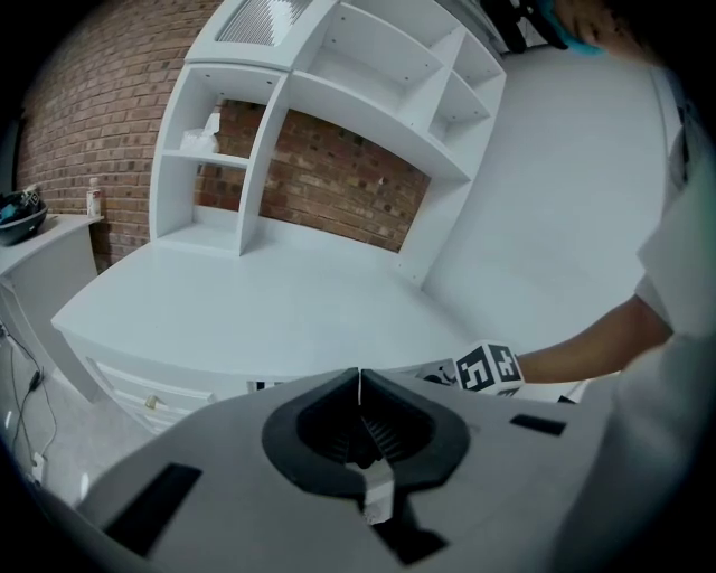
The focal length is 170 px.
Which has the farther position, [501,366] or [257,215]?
[257,215]

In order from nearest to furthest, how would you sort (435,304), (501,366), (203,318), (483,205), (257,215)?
(501,366)
(203,318)
(257,215)
(435,304)
(483,205)

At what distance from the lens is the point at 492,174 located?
2.369 feet

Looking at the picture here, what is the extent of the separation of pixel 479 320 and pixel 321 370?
2.813 feet

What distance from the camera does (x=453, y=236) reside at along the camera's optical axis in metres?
0.95

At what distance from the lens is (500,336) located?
0.65m

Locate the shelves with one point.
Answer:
[335, 91]

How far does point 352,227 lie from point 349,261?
0.678 ft

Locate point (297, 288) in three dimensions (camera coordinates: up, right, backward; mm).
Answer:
(-6, -152, -408)

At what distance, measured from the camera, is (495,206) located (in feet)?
2.38

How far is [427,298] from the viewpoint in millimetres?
698

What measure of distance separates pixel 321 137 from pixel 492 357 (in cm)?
87.1

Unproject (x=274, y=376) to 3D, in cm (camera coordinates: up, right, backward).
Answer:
(-12.4, -11.4, -20.1)

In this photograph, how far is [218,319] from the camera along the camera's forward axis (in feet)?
0.76

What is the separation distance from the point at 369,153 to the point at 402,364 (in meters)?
0.84

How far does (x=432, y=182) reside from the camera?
0.73 meters

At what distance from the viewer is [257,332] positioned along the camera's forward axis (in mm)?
249

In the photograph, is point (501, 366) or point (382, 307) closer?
point (501, 366)
